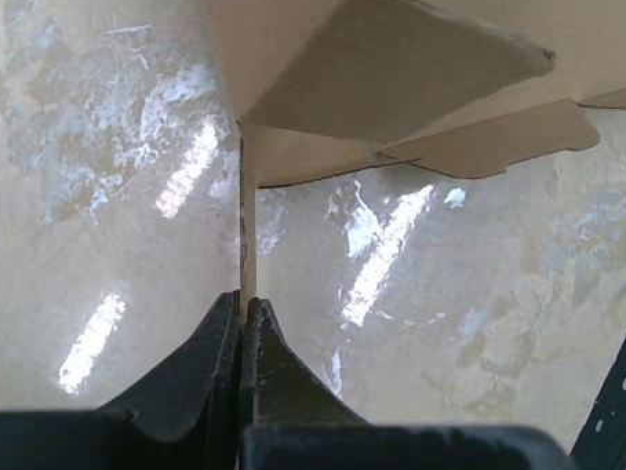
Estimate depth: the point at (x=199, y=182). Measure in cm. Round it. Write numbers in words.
twenty-four centimetres
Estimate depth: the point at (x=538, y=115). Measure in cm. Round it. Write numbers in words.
twenty-five centimetres
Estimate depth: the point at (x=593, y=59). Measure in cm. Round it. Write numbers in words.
twenty-six centimetres
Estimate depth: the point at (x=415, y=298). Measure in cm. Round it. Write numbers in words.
twenty-six centimetres
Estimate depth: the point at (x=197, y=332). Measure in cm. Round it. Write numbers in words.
eleven centimetres
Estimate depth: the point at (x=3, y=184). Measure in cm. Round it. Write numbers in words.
twenty-three centimetres
